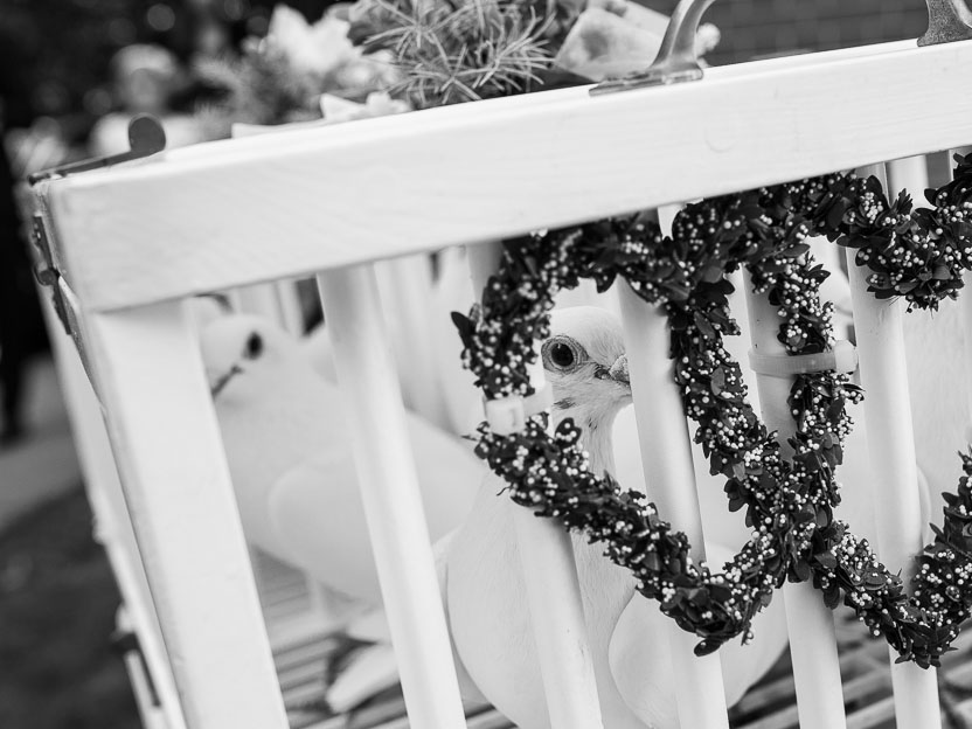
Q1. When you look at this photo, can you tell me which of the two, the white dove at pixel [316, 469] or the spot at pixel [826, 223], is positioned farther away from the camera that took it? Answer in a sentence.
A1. As for the white dove at pixel [316, 469] and the spot at pixel [826, 223], the farther away is the white dove at pixel [316, 469].

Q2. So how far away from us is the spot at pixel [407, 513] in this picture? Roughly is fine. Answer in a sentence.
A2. The spot at pixel [407, 513] has a depth from the camera of 16 in.

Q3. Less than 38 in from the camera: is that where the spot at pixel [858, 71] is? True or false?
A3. true

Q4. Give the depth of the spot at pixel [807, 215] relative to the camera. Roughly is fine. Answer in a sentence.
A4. Measured from the camera, the spot at pixel [807, 215] is 16 in away.

